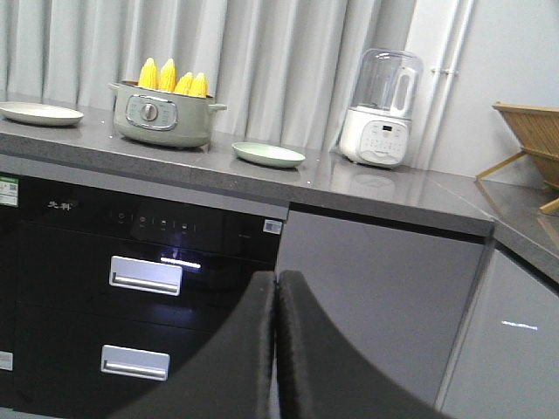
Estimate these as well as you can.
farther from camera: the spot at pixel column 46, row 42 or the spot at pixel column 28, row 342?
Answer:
spot at pixel column 46, row 42
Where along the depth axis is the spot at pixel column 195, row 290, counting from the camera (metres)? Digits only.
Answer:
1.030
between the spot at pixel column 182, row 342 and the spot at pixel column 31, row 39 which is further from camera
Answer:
spot at pixel column 31, row 39
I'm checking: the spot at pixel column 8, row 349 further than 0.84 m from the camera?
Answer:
Yes
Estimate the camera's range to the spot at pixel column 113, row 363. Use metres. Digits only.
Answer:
1.080
